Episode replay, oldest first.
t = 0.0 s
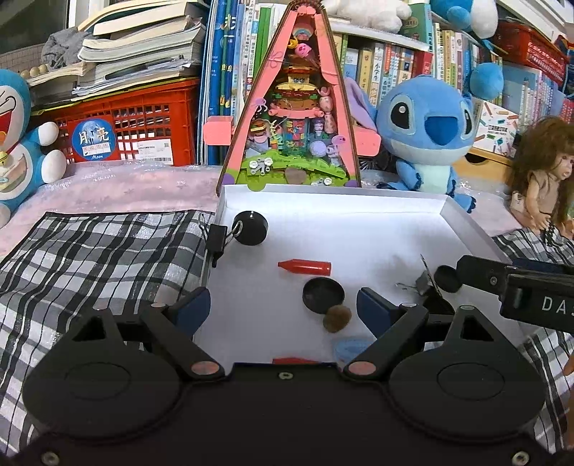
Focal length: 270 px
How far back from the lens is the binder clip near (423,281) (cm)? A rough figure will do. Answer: 22
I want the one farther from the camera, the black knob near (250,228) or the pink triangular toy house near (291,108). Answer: pink triangular toy house
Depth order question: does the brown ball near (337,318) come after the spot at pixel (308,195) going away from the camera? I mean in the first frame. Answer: No
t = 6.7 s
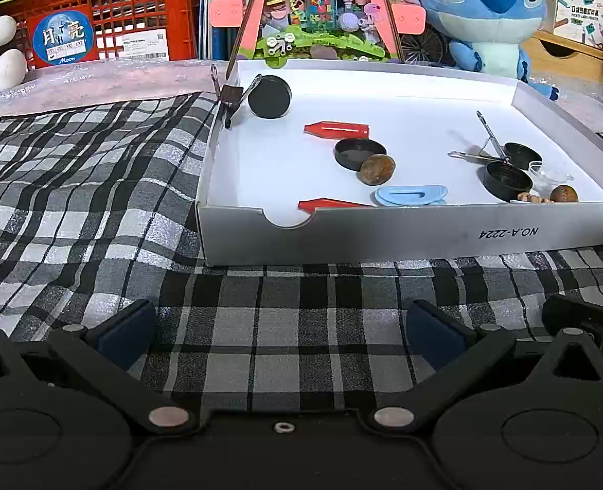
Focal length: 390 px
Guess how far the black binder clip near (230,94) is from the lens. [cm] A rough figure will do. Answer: 25
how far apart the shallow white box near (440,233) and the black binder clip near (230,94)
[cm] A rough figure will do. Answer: 17
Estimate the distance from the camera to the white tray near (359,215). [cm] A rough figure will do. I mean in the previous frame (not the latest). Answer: 31
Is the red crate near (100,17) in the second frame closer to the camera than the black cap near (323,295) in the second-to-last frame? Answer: No
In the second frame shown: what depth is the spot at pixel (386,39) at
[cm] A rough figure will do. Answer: 33
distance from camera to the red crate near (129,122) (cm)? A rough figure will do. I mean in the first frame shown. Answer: 35
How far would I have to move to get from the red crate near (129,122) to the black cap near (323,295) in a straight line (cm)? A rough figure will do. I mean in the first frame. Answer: 38
